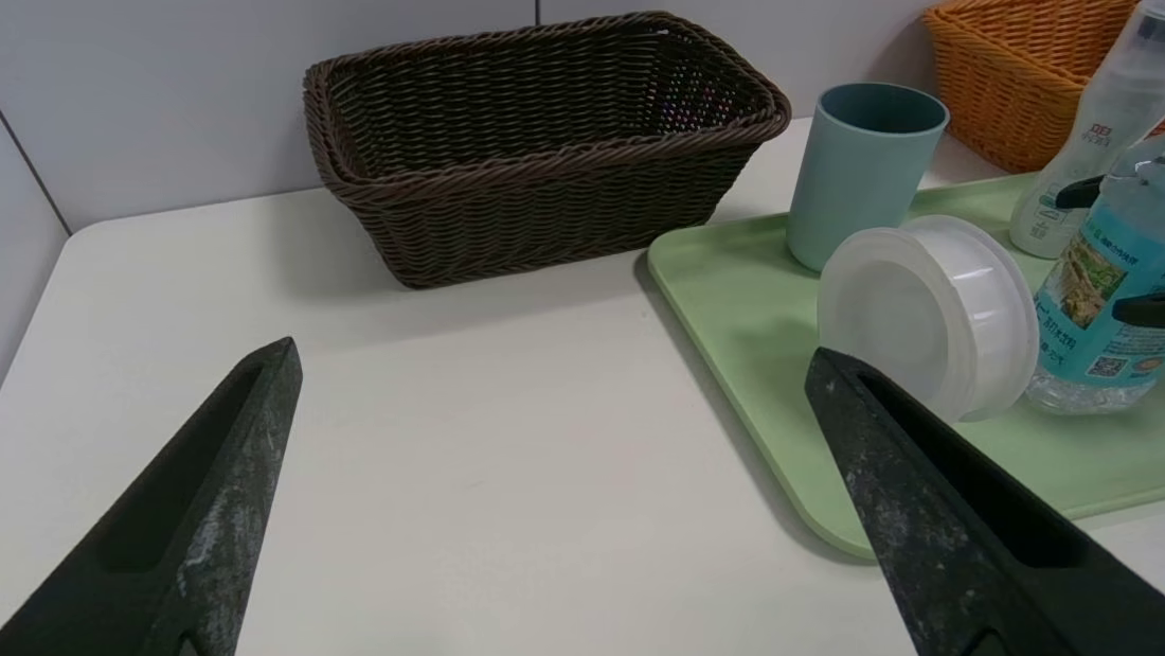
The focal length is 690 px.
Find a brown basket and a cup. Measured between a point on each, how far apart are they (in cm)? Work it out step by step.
Brown basket: pixel (587, 149), depth ≈ 39.6 cm
Cup: pixel (878, 112), depth ≈ 42.3 cm
Difference across the image ≈ 18.9 cm
Depth difference = 42.3 - 39.6 = 2.7 cm
Total distance = √(difference across the image² + depth difference²) = √(18.9² + 2.7²) = 19.1 cm
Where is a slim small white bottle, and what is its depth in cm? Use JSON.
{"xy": [1128, 102], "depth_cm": 38.3}
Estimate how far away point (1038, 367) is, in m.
0.36
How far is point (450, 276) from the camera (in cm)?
46.5
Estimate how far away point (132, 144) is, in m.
0.52
